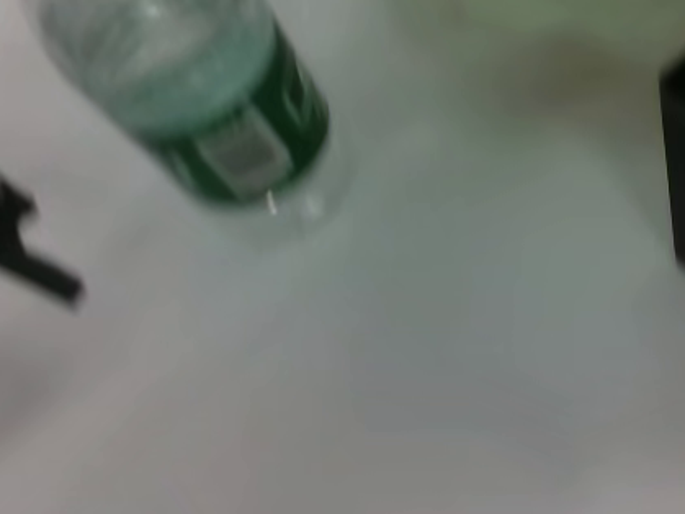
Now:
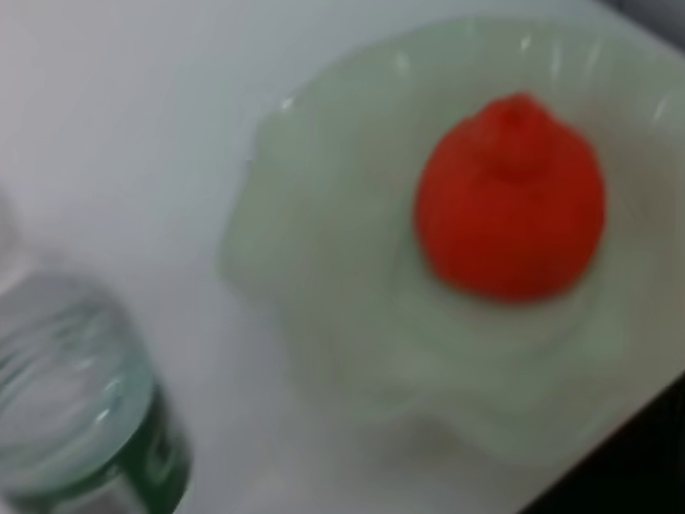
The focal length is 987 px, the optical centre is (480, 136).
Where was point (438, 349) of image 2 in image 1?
[562, 6]
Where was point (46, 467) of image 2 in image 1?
[179, 105]
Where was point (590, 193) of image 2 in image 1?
out of view
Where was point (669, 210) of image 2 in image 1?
out of view
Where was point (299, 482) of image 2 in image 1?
[436, 141]
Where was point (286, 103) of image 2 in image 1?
out of view
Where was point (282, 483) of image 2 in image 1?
[419, 144]
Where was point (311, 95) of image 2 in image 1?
out of view
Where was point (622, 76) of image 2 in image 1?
out of view
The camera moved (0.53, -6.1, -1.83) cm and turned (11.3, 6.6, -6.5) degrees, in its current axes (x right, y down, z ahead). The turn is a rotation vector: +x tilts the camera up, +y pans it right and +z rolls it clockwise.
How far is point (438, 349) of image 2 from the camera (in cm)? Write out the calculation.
In image 1: (562, 6)
Lens distortion: small
Without the rotation = (562, 6) rotated by (-11.3, -6.6, 6.5) degrees = (451, 205)
Parallax in y = 205 − 349 = -144 px
Pixels from centre = 205 − 136 = 69 px
Depth = (focal length × move down − pixels from centre × move ahead) ÷ parallax = (987 × (-6.1) − 69 × (-1.83)) ÷ (-144) = (-6020.7 − (-126.27)) ÷ (-144) = -5894.43 ÷ (-144) = 40.9 cm
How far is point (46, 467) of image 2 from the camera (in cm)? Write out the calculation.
In image 1: (179, 105)
Lens distortion: small
Without the rotation = (179, 105) rotated by (-11.3, -6.6, 6.5) degrees = (40, 261)
Parallax in y = 261 − 467 = -206 px
Pixels from centre = 261 − 136 = 125 px
Depth = (focal length × move down − pixels from centre × move ahead) ÷ parallax = (987 × (-6.1) − 125 × (-1.83)) ÷ (-206) = (-6020.7 − (-228.75)) ÷ (-206) = -5791.95 ÷ (-206) = 28.1 cm
